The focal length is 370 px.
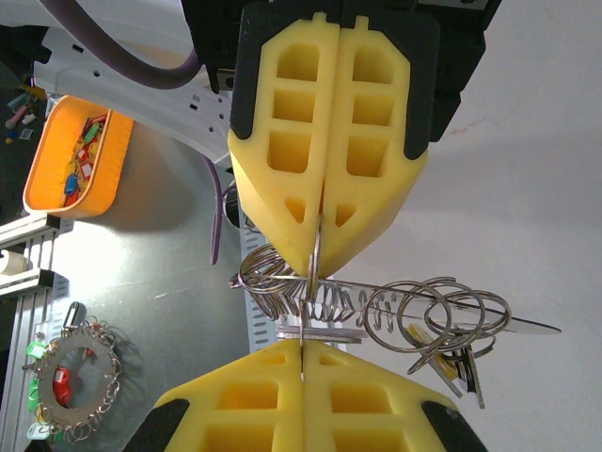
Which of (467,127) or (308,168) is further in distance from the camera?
(467,127)

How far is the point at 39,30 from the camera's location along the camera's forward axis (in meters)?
0.28

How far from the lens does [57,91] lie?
0.31 m

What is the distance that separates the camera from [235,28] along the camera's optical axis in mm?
122

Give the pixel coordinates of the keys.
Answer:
(458,363)

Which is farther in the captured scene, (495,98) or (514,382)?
(495,98)

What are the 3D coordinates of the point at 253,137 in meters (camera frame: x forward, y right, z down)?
(0.092, -0.011, -0.022)

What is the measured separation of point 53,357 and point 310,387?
2.199 feet

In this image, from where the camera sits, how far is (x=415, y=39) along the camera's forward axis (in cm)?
9.7

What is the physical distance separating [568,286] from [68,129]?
2.765 feet

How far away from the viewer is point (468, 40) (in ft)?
0.41

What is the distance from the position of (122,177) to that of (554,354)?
688mm

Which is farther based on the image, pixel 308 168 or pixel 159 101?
pixel 159 101

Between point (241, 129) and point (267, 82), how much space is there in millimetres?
14

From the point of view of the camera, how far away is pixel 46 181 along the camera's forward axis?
676 mm

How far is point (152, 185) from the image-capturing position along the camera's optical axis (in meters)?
0.64

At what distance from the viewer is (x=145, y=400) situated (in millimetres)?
512

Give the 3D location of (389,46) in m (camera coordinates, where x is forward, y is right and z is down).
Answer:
(0.097, 0.024, -0.047)
